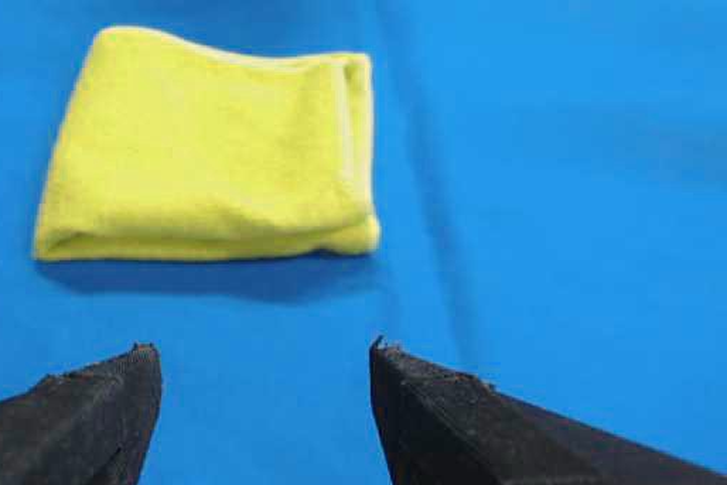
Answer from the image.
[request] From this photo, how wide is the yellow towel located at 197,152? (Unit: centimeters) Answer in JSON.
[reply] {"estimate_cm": 14.3}
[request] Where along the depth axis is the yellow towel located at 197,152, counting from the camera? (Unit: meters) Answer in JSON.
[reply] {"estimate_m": 0.403}
